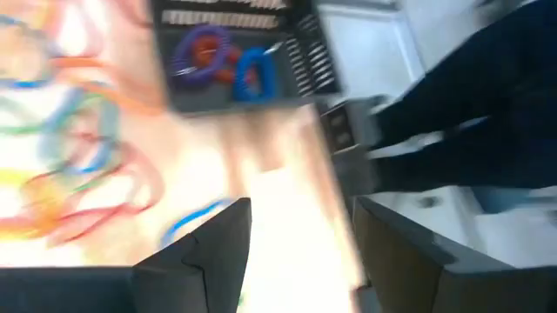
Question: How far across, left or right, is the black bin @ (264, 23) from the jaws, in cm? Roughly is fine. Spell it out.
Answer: left: three centimetres

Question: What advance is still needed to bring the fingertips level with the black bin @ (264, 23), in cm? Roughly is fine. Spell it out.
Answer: twenty-two centimetres

